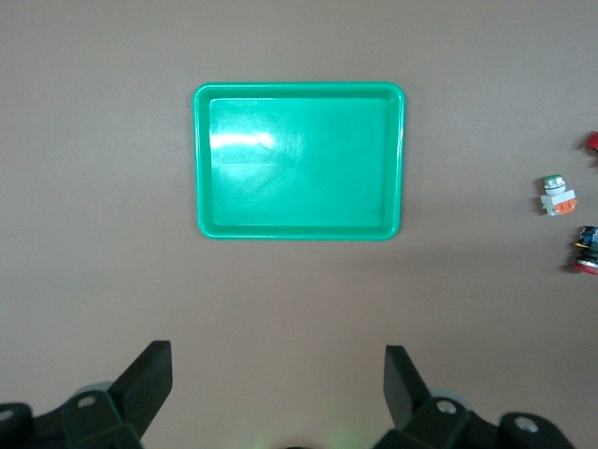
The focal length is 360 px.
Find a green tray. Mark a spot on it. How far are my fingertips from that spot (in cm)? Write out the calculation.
Where the fingertips would meet: at (279, 365), depth ~ 16.4 cm
Green tray: at (299, 159), depth ~ 60.9 cm
Ahead = object depth - fingertip depth = 60.9 - 16.4 = 44.5 cm
Right of the fingertips ~ 0.6 cm
Down from the fingertips ~ -17.8 cm
Total distance = sqrt(ahead**2 + right**2 + down**2) = sqrt(44.5**2 + 0.6**2 + (-17.8)**2) = 47.9 cm
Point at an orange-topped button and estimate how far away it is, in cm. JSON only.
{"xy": [559, 197], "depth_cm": 58.5}
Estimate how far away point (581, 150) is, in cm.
59.9
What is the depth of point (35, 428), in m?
0.099
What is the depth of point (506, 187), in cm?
61.1
